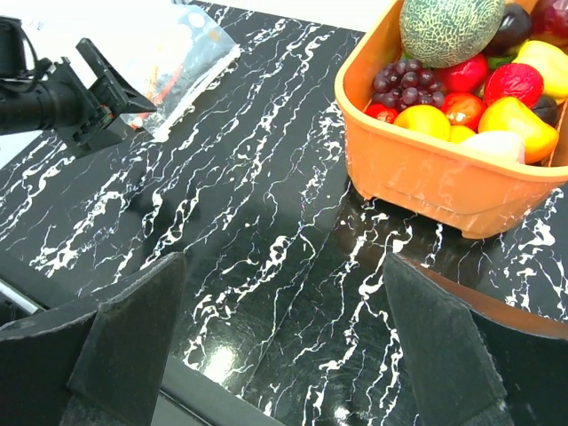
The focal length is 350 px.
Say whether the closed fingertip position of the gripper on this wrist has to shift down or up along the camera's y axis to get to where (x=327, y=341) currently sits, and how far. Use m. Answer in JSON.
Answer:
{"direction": "down", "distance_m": 0.127}

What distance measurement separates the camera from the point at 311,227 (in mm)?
491

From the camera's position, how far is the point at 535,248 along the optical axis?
440mm

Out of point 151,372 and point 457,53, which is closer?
point 151,372

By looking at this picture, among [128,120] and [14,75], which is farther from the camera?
[128,120]

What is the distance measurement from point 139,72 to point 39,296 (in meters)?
0.417

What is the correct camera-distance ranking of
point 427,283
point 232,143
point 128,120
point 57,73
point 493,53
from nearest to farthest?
point 427,283 → point 57,73 → point 493,53 → point 232,143 → point 128,120

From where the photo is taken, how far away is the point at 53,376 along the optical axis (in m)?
0.066

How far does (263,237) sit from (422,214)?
215mm

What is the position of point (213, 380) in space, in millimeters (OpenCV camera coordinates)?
(-86, 189, 399)

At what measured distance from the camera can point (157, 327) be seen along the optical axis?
119 millimetres

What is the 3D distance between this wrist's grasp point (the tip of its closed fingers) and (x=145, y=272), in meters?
0.056

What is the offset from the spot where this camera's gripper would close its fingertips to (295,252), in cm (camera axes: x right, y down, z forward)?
(1.3, 2.9, 32.4)

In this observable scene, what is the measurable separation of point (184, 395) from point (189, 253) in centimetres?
18.1

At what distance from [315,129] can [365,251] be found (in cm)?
23.9

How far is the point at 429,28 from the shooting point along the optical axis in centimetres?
41.3

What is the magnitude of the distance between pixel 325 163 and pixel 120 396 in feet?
1.594

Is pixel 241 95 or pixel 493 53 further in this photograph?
pixel 241 95

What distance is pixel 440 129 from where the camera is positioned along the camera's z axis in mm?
388

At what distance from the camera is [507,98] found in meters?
0.404

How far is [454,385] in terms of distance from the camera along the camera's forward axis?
0.088 metres

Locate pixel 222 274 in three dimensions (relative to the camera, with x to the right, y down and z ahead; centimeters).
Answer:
(-8.8, 7.8, 46.8)

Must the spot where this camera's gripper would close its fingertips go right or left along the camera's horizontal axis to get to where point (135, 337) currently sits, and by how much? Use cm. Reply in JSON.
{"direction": "left", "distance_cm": 4.3}

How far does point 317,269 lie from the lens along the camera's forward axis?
0.457 meters

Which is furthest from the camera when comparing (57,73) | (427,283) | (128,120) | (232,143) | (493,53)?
(128,120)

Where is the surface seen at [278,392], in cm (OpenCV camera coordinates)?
(-1.0, 19.6, 38.6)

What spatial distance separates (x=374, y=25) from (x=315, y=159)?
0.664 ft
